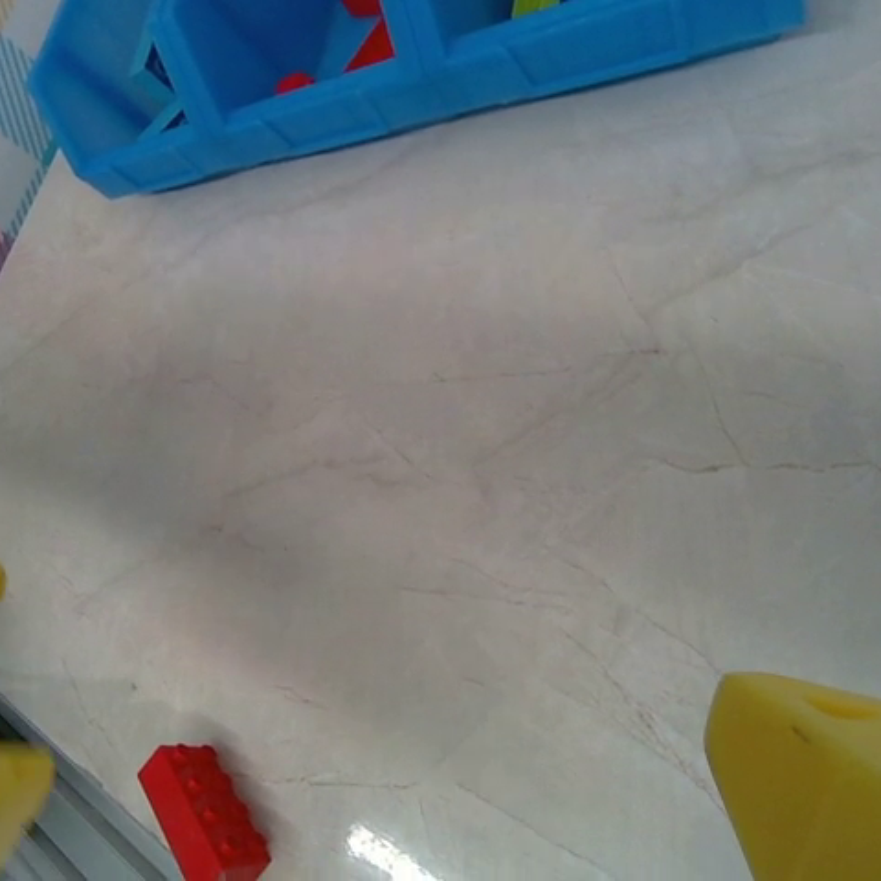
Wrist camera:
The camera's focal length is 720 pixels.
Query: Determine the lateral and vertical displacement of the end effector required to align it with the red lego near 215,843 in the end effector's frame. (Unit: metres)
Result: Go 0.051 m left and 0.206 m down.
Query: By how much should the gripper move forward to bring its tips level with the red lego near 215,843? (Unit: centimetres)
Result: It's 12.4 cm.
